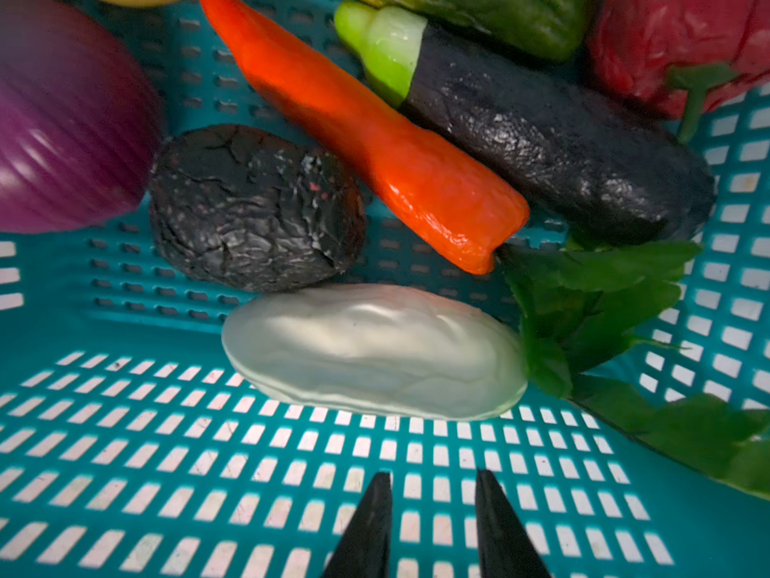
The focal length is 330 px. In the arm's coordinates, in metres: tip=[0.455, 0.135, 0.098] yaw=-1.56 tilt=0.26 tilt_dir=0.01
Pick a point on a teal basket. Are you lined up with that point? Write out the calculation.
Teal basket: at (160, 451)
Spot straight below the gripper: (426, 413)
Offset right in the image: about -0.115 m
Offset up in the image: about -0.018 m
Image right, in the arm's axes = (cos(yaw), sin(yaw)) = (cos(-1.56), sin(-1.56)) = (0.011, -1.000)
Image up, in the arm's axes = (-sin(yaw), cos(yaw)) = (1.000, 0.011)
Move = offset right * image right + offset up * image up = -0.115 * (0.011, -1.000) + (-0.018) * (1.000, 0.011) = (-0.019, 0.115) m
Goal = tip + move = (0.455, 0.135) + (-0.019, 0.115) = (0.436, 0.250) m
Length of the move = sqrt((-0.019)^2 + 0.115^2) = 0.117 m
Lined up (within 0.02 m)? 0.117 >= 0.02, so no
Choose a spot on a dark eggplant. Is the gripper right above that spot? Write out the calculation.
Dark eggplant: at (559, 135)
Spot straight below the gripper: (426, 413)
Offset right in the image: about 0.053 m
Offset up in the image: about 0.102 m
Image right, in the arm's axes = (cos(yaw), sin(yaw)) = (cos(-1.56), sin(-1.56)) = (0.011, -1.000)
Image up, in the arm's axes = (-sin(yaw), cos(yaw)) = (1.000, 0.011)
Move = offset right * image right + offset up * image up = 0.053 * (0.011, -1.000) + 0.102 * (1.000, 0.011) = (0.103, -0.052) m
Goal = tip + move = (0.455, 0.135) + (0.103, -0.052) = (0.558, 0.083) m
Length of the move = sqrt(0.103^2 + (-0.052)^2) = 0.115 m
Lined up (within 0.02 m)? 0.115 >= 0.02, so no
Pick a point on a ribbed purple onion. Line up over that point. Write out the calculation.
Ribbed purple onion: at (44, 130)
Spot straight below the gripper: (426, 413)
Offset right in the image: about -0.118 m
Offset up in the image: about 0.097 m
Image right, in the arm's axes = (cos(yaw), sin(yaw)) = (cos(-1.56), sin(-1.56)) = (0.011, -1.000)
Image up, in the arm's axes = (-sin(yaw), cos(yaw)) = (1.000, 0.011)
Move = offset right * image right + offset up * image up = -0.118 * (0.011, -1.000) + 0.097 * (1.000, 0.011) = (0.096, 0.119) m
Goal = tip + move = (0.455, 0.135) + (0.096, 0.119) = (0.551, 0.254) m
Length of the move = sqrt(0.096^2 + 0.119^2) = 0.153 m
Lined up already (within 0.02 m)? 0.153 >= 0.02, so no
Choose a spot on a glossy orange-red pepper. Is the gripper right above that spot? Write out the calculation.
Glossy orange-red pepper: at (385, 165)
Spot straight below the gripper: (426, 413)
Offset right in the image: about -0.016 m
Offset up in the image: about 0.092 m
Image right, in the arm's axes = (cos(yaw), sin(yaw)) = (cos(-1.56), sin(-1.56)) = (0.011, -1.000)
Image up, in the arm's axes = (-sin(yaw), cos(yaw)) = (1.000, 0.011)
Move = offset right * image right + offset up * image up = -0.016 * (0.011, -1.000) + 0.092 * (1.000, 0.011) = (0.092, 0.017) m
Goal = tip + move = (0.455, 0.135) + (0.092, 0.017) = (0.547, 0.152) m
Length of the move = sqrt(0.092^2 + 0.017^2) = 0.094 m
Lined up (within 0.02 m)? 0.094 >= 0.02, so no
